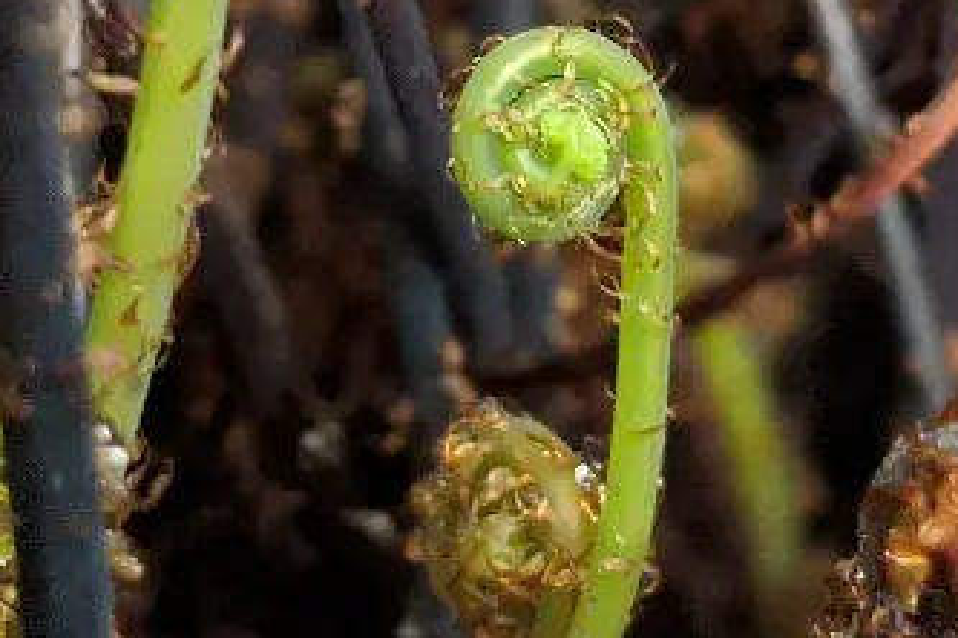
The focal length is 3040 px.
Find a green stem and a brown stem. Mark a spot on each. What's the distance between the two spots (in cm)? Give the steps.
Green stem: pixel (755, 458), depth ~ 16.4 cm
Brown stem: pixel (827, 222), depth ~ 14.5 cm
Difference across the image ~ 1.3 cm
Depth difference = 16.4 - 14.5 = 1.9 cm
Total distance = sqrt(difference across the image**2 + depth difference**2) = sqrt(1.3**2 + 1.9**2) = 2.3 cm
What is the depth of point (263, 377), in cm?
15.1
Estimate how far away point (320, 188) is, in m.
0.171
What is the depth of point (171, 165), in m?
0.101
